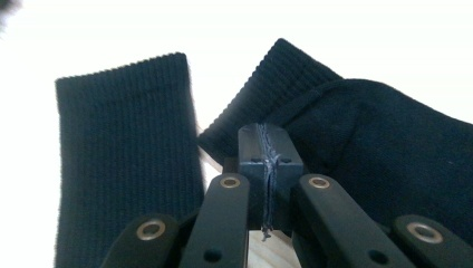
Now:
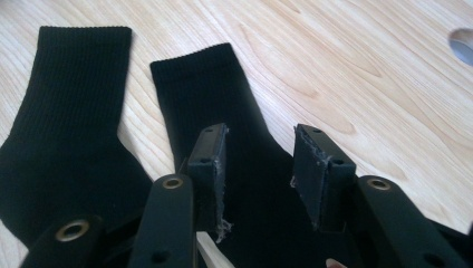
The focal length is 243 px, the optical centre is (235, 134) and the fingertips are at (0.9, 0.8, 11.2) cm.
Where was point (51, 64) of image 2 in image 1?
[83, 135]
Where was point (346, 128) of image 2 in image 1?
out of view
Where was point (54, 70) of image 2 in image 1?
[89, 148]
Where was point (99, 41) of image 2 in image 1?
[144, 87]
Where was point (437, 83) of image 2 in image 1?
out of view
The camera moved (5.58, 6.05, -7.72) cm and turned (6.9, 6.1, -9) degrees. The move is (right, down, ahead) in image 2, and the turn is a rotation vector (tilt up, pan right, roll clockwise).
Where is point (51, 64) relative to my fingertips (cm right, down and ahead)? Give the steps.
In image 1: (83, 135)
Lens distortion: small
With the camera's turn undone = (83, 135) rotated by (-6.9, -6.1, 9) degrees = (44, 138)
Disparity in y = 138 - 64 = 74 px
Pixels from centre = 138 - 134 = 4 px
Depth = (focal length * move down - pixels from centre * move ahead) / disparity = (243 * 6.05 - 4 * (-7.72)) / 74 = (1470.15 - (-30.88)) / 74 = 1501.03 / 74 = 20.3 cm
Right of the camera: about -15.5 cm
Down from the camera: about -6.0 cm
From the fingertips = (right, down, depth) - fingertips = (-15.5, -6.0, 20.3) - (0.9, 0.8, 11.2) = (-16.4, -6.8, 9.1) cm
Between the fingers? no
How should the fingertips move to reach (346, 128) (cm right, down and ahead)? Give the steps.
In image 1: out of view, so can't triangulate
Depth: about 19.5 cm
Right of the camera = (x - centre x) * depth / focal length = (346 - 235) * 19.5 / 243 = 8.9 cm
Down from the camera = (y - centre y) * depth / focal length = (128 - 134) * 19.5 / 243 = -0.5 cm
From the fingertips = (right, down, depth) - fingertips = (8.9, -0.5, 19.5) - (0.9, 0.8, 11.2) = (8.0, -1.3, 8.3) cm
Between the fingers? no
